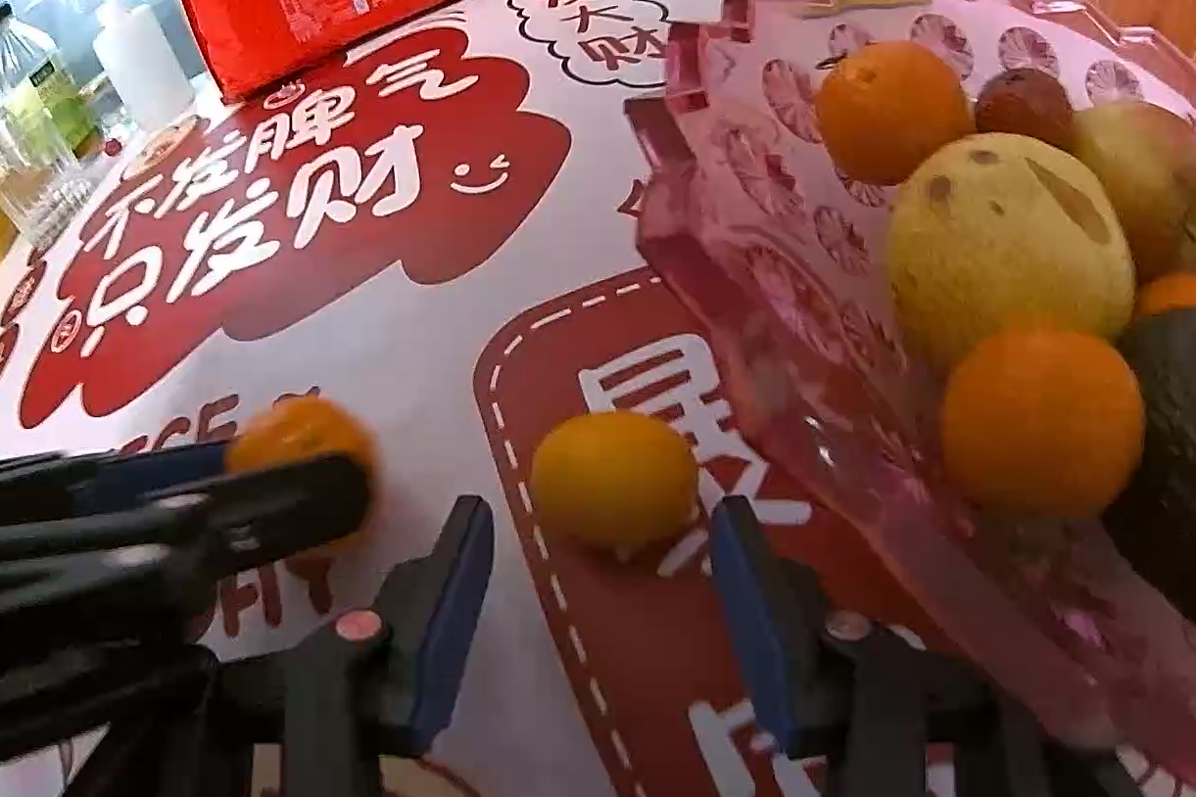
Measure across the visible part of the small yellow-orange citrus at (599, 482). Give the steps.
Real span ~ 3.8 cm
Opposite edges: (528, 471), (701, 499)
Span in the image = sqrt((701 - 528)**2 + (499 - 471)**2) = 175 px
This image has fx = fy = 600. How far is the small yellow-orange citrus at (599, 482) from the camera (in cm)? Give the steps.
Depth = focal length * real span / span in the image = 600 * 3.8 / 175 = 13.0 cm
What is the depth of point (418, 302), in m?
0.194
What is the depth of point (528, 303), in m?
0.186
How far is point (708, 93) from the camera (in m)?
0.137
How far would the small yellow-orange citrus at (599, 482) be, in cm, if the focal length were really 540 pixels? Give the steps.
Depth = focal length * real span / span in the image = 540 * 3.8 / 175 = 11.7 cm
